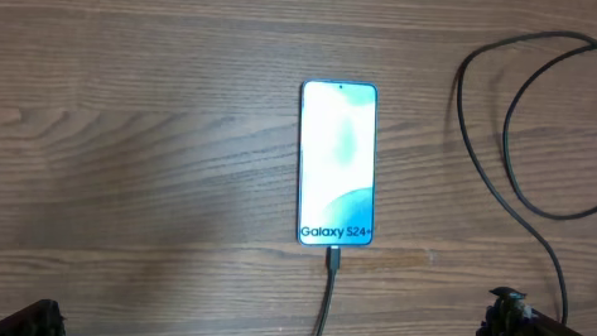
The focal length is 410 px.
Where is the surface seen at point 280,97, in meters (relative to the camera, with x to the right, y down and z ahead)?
(-0.018, -0.067, 0.395)

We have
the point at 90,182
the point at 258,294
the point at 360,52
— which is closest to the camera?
the point at 90,182

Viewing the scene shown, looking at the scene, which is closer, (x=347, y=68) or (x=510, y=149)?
(x=347, y=68)

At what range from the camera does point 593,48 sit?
0.48 m

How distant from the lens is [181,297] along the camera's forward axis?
36.9 centimetres

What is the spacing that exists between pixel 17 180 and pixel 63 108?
0.244 feet

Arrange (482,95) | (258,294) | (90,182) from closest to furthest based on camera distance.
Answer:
(90,182) → (258,294) → (482,95)

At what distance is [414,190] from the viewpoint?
0.43 metres

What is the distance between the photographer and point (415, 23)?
0.43 meters

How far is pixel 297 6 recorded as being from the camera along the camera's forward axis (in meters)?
0.40

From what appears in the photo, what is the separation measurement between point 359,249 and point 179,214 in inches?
7.05

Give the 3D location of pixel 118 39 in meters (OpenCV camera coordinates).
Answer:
(-0.162, -0.115, 0.357)

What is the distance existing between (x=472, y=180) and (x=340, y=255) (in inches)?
6.46

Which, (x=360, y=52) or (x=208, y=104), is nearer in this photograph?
(x=208, y=104)

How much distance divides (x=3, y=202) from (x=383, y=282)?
36.2 cm

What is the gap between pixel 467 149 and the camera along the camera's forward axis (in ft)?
1.39

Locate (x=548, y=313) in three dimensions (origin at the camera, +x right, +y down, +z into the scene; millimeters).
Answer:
(274, 161, 471)

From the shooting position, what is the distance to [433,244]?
0.43 m

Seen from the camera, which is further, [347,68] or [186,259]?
[347,68]

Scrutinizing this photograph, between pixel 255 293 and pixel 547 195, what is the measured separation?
0.34m

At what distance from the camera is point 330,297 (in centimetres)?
40.3

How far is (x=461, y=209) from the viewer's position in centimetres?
44.4

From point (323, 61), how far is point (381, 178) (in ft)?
0.43
